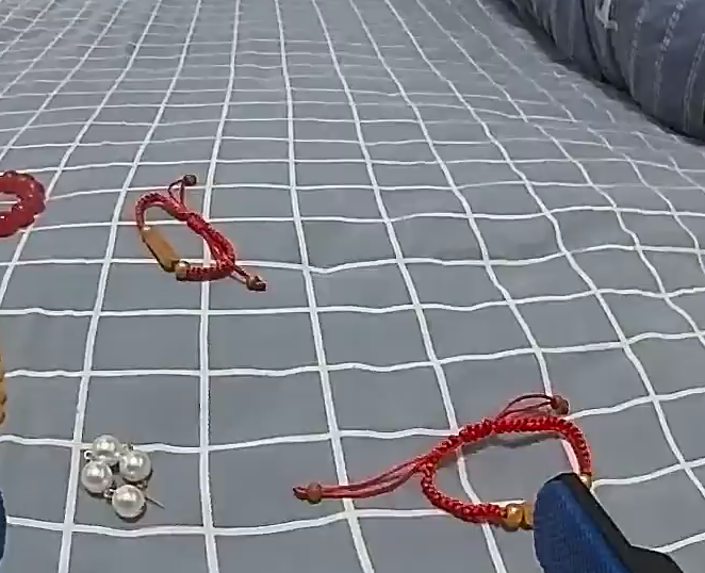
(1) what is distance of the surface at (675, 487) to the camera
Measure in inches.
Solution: 9.2 in.
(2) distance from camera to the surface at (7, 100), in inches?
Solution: 18.8 in.
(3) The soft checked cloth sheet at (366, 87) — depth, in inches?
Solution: 21.7 in.
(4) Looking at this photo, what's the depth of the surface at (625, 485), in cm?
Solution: 23.7 cm.
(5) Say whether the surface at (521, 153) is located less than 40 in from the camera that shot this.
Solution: Yes.
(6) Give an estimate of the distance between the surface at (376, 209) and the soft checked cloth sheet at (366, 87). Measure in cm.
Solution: 21.8 cm.
